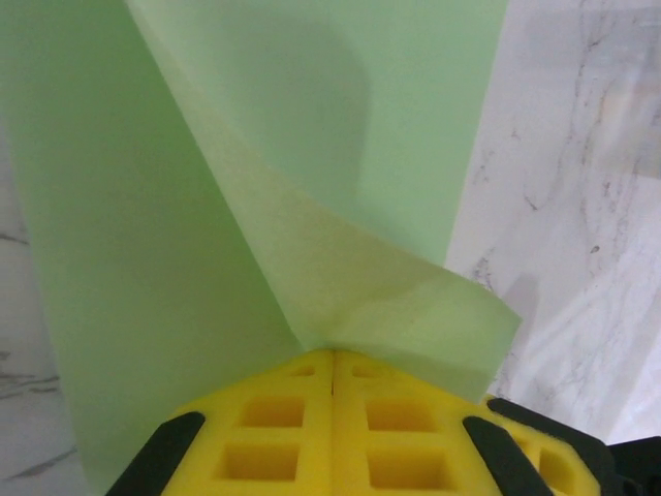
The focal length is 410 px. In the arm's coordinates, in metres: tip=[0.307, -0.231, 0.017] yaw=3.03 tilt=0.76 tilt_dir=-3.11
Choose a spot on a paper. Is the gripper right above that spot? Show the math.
Paper: at (310, 155)
Where the gripper would land: (313, 357)
Offset right in the picture ≈ 0.000 m
Offset up in the picture ≈ 0.049 m
Picture right, in the arm's axes = (cos(yaw), sin(yaw)) = (cos(3.03), sin(3.03)) = (-0.994, 0.111)
Picture up, in the arm's axes = (-sin(yaw), cos(yaw)) = (-0.111, -0.994)
Move = offset right × picture right + offset up × picture up = 0.000 × (-0.994, 0.111) + 0.049 × (-0.111, -0.994) = (-0.005, -0.049) m
Goal = tip + move = (0.307, -0.231) + (-0.005, -0.049) = (0.302, -0.280) m
Distance to move = √((-0.005)² + (-0.049)²) = 0.049 m
Lined up (within 0.02 m)? 0.049 ≥ 0.02, so no
